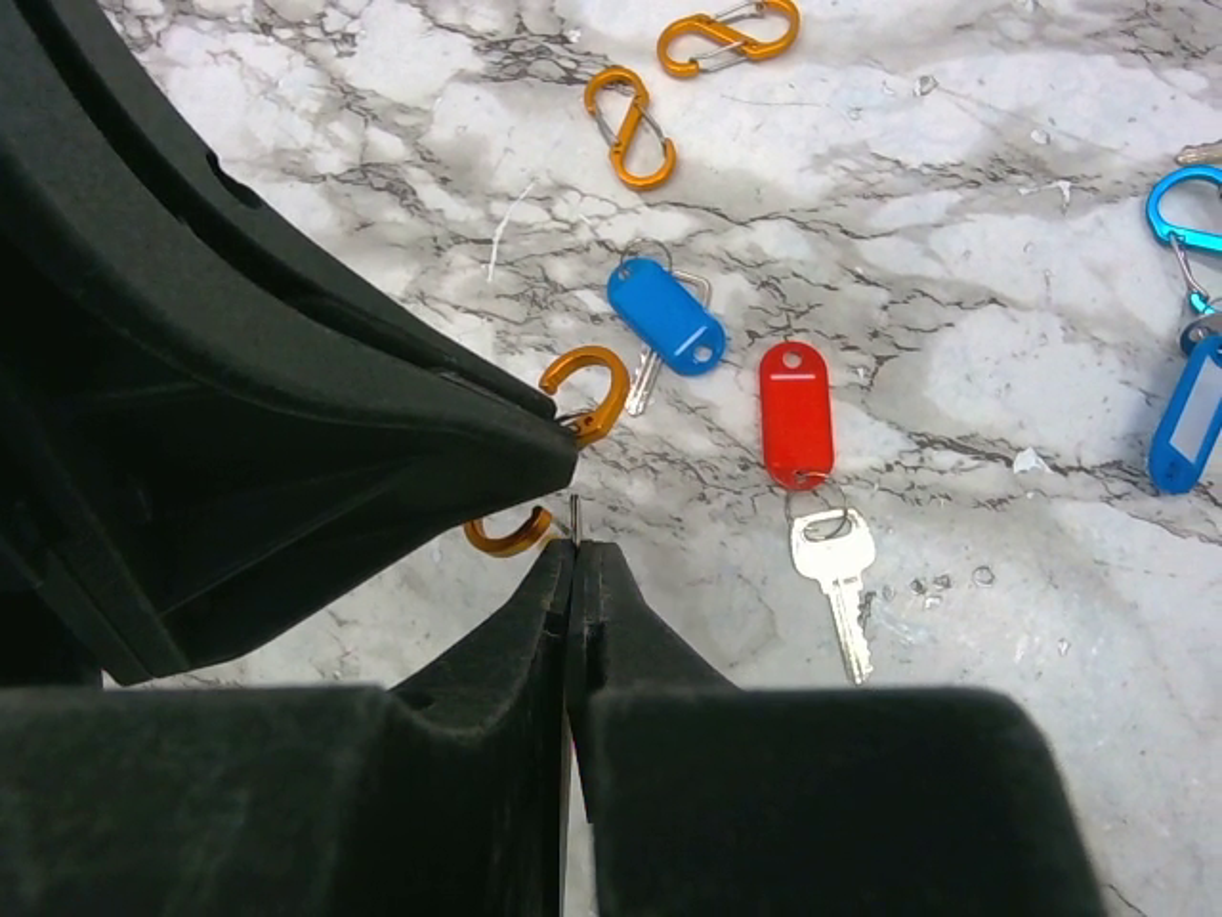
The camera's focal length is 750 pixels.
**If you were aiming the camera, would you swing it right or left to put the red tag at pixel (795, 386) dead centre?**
right

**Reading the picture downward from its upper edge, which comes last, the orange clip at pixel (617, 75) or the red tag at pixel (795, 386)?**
the red tag

